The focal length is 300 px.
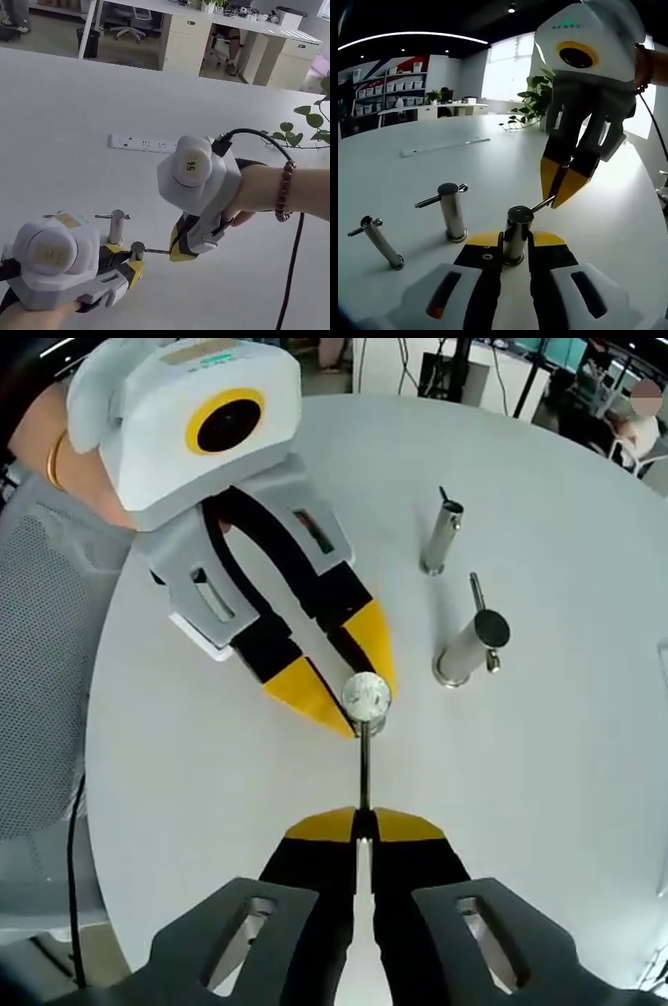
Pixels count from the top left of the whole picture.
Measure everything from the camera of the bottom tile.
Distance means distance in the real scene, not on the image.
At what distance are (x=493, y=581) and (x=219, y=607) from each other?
0.193m

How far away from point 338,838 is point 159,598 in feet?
0.743

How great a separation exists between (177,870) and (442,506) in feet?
0.953

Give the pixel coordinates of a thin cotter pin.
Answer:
[362,776]

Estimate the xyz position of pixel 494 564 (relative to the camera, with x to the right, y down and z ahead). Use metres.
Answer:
(0.128, -0.088, 0.202)

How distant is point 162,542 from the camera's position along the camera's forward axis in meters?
0.097

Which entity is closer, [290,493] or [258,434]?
[258,434]

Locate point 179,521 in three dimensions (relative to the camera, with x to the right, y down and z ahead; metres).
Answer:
(-0.064, -0.062, 0.099)

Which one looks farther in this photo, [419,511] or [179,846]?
[419,511]

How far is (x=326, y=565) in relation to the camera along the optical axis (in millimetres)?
124

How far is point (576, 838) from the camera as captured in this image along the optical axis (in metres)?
0.136

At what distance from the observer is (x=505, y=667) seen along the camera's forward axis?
6.99 inches

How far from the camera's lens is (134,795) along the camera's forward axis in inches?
6.58

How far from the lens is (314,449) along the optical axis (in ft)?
0.844

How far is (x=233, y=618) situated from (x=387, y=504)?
0.616 ft

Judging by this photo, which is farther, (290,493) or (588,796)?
(588,796)

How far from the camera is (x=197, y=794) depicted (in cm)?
16.6

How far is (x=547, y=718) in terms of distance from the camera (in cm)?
16.5
